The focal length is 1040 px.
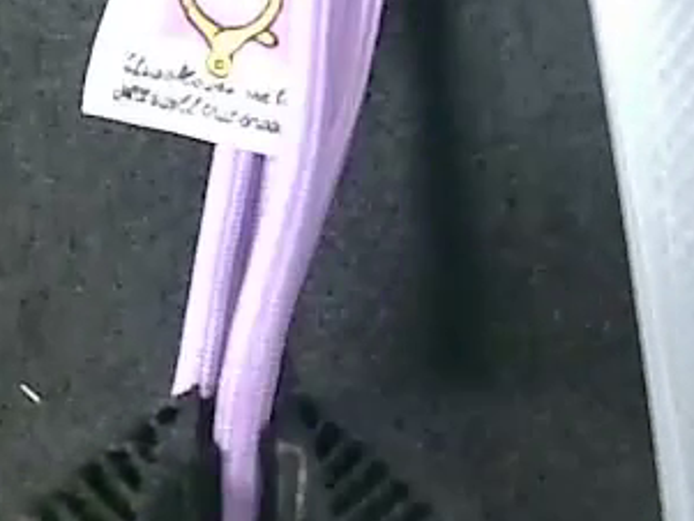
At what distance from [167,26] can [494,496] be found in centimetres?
8.8

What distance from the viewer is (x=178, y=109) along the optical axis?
13.1cm

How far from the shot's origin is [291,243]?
0.422 feet

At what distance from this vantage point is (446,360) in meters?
0.164

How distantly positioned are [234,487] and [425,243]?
0.169ft

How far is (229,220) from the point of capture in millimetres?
132

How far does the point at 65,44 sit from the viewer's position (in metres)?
0.168

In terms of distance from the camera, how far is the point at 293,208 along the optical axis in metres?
0.128

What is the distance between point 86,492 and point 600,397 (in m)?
0.088

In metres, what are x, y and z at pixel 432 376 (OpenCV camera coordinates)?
(0.013, 0.018, 0.164)

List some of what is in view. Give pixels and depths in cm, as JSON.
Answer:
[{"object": "white tag", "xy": [204, 24], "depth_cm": 13.0}, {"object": "lilac strap", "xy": [263, 199], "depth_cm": 13.1}]

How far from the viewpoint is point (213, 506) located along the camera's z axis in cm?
13.1

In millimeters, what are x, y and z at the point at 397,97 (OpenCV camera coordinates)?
(8, -25, 161)

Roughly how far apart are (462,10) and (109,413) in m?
0.085

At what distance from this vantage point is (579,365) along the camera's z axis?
0.545ft
